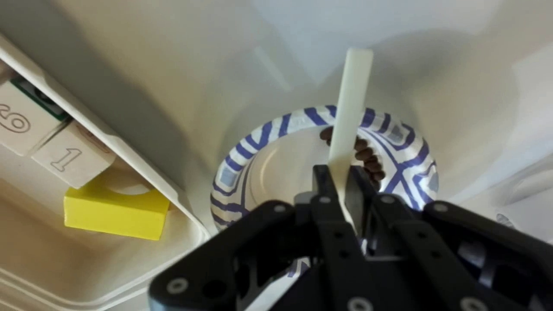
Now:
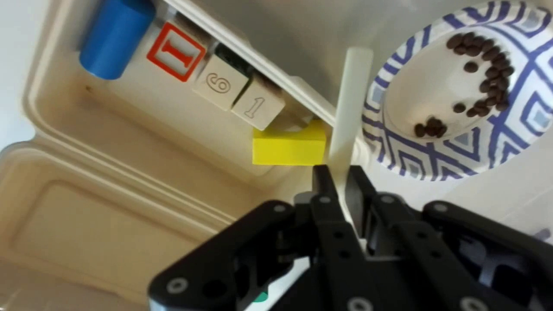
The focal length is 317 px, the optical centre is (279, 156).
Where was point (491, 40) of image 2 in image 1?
[365, 141]
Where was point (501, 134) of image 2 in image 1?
hidden
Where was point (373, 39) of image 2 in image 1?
[242, 109]
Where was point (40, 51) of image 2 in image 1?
out of view
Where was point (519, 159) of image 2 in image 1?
hidden
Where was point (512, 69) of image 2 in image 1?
[383, 174]
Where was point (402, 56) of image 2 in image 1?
[257, 141]
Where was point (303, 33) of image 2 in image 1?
[155, 81]
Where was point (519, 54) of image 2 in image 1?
[390, 161]
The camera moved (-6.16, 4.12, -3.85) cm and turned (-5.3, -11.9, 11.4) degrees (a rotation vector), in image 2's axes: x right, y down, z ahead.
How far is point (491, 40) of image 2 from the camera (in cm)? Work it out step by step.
Same point in image 1: (365, 141)
Lens distortion: small
Without the rotation = (365, 141) rotated by (5.3, 11.9, -11.4) degrees = (434, 84)
Parallax in x = 434 − 491 = -57 px
Pixels from centre = 434 − 279 = 155 px
Depth = (focal length × move right − pixels from centre × move ahead) / parallax = (317 × (-6.16) − 155 × (-3.85)) / (-57) = (-1952.72 − (-596.75)) / (-57) = -1355.97 / (-57) = 23.8 cm
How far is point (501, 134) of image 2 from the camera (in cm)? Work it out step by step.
Same point in image 1: hidden, so can't triangulate
Depth by eye ≈ 26.7 cm
